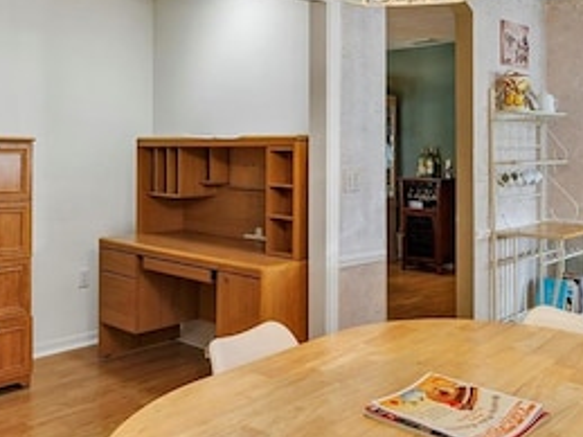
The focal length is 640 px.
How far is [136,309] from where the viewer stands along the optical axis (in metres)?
4.27

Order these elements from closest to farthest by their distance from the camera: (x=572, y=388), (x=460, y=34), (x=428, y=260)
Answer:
(x=572, y=388)
(x=460, y=34)
(x=428, y=260)

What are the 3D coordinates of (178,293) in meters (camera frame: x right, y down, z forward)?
(-0.76, 0.49, 4.56)

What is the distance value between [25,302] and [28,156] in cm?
85

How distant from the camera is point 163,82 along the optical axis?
487cm

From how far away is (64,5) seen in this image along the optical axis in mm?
4399

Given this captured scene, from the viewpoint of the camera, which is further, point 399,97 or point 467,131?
point 399,97

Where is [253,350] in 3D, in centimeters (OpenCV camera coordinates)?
(-12, 40, 211)

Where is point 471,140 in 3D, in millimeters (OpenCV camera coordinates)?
(1237, -543, 4306)

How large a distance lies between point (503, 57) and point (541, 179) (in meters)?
1.06

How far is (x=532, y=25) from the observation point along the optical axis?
4.78m

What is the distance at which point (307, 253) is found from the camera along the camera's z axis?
3556 millimetres

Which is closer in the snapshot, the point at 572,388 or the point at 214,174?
the point at 572,388

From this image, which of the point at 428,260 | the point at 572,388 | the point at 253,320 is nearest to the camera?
the point at 572,388

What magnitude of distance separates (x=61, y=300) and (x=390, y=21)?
3.49 meters

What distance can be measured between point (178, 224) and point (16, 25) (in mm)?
1736

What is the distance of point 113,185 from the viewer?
4.84 m

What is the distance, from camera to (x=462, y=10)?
4200 millimetres

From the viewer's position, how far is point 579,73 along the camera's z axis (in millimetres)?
4734

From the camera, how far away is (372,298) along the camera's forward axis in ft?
11.8

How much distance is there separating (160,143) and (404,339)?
279cm

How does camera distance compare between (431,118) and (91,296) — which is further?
(431,118)

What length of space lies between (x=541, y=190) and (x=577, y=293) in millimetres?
827
